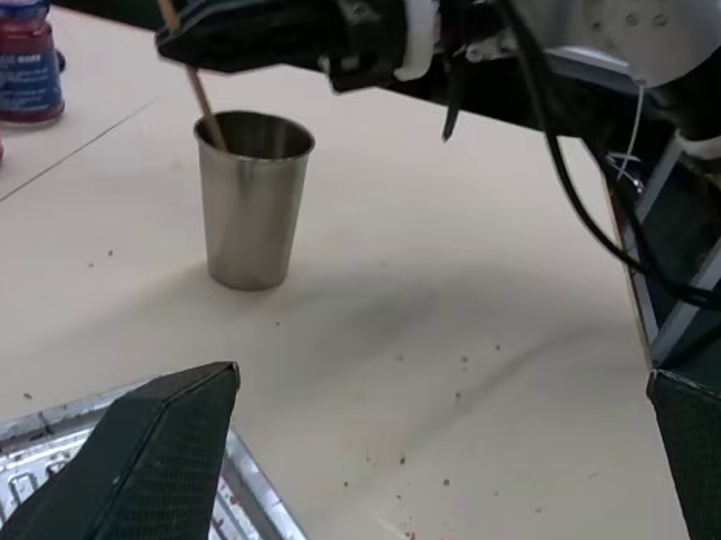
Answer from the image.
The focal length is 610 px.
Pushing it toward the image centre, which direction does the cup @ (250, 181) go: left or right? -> right
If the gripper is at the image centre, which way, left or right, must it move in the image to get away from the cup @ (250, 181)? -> right
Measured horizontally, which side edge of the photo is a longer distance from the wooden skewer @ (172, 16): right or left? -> right
